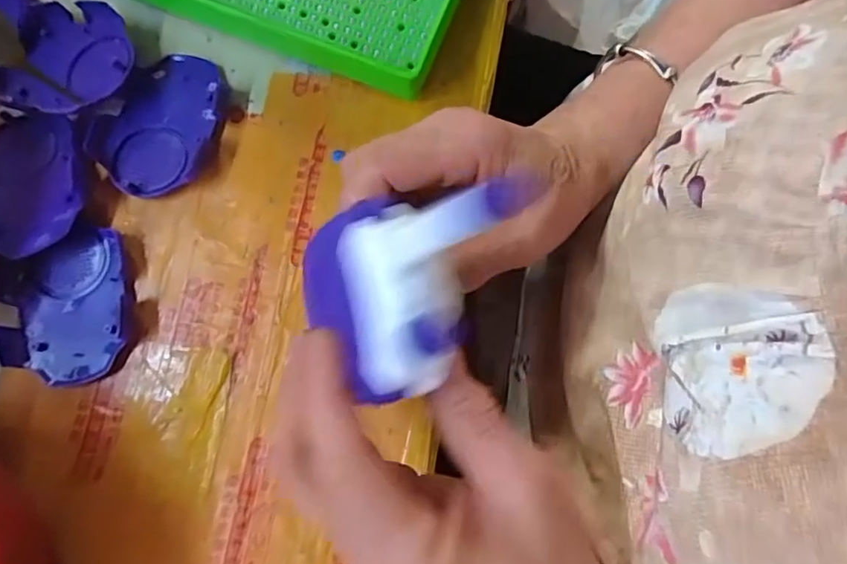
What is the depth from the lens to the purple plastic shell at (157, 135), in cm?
30.7
